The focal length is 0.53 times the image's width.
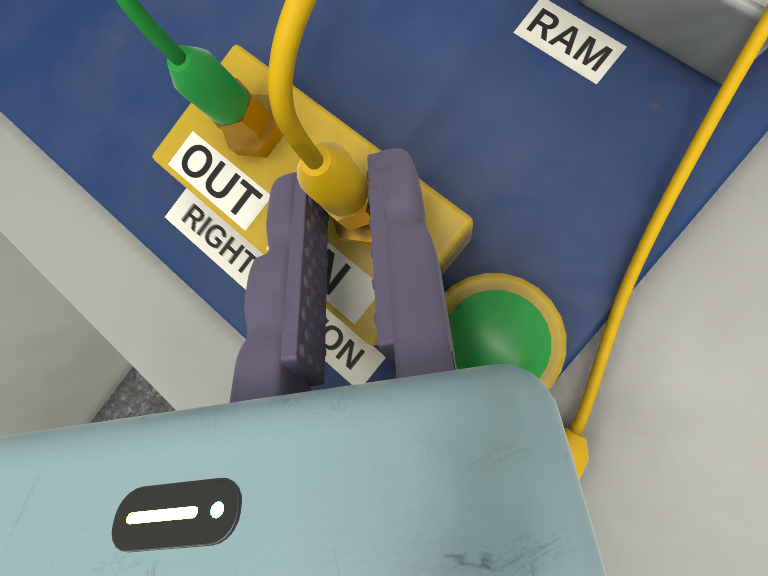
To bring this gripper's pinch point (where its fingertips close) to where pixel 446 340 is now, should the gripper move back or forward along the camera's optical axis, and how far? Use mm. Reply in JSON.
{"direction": "back", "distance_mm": 40}

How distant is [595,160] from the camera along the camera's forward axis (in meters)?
0.152

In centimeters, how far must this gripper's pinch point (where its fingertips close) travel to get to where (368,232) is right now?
1.9

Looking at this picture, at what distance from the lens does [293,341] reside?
8.3 centimetres

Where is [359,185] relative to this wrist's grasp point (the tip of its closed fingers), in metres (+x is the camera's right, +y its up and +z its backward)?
(-0.003, -0.006, 0.014)

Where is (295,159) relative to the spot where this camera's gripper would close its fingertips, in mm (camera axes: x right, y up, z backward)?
(-27, 13, -26)

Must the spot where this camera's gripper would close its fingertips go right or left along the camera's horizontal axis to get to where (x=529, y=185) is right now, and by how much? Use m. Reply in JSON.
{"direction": "right", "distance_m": 0.058}

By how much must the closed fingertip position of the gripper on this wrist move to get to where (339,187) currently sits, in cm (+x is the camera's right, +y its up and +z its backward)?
(-0.7, -0.8, 2.1)

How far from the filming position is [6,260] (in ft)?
2.114

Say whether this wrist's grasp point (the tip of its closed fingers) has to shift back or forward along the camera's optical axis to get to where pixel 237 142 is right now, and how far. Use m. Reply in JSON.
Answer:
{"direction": "forward", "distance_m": 0.022}

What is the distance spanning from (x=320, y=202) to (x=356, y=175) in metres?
0.011

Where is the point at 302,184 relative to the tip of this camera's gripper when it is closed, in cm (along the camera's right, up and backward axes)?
(-1.5, -0.7, 2.0)

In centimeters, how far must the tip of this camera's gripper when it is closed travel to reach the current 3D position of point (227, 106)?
4.7

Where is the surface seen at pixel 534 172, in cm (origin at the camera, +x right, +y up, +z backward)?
(5.6, 4.3, -15.6)

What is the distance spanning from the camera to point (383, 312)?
3.22 inches

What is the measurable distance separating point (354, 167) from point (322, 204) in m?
0.012

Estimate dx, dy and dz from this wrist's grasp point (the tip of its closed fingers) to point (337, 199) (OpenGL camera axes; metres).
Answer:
(-0.008, -0.010, 0.018)

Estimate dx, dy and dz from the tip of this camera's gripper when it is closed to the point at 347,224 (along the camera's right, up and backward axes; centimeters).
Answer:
(-0.7, -1.3, -0.2)

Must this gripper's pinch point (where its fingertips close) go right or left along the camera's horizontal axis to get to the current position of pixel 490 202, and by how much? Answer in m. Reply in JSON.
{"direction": "right", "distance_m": 0.044}

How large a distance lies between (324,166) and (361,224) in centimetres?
3.2
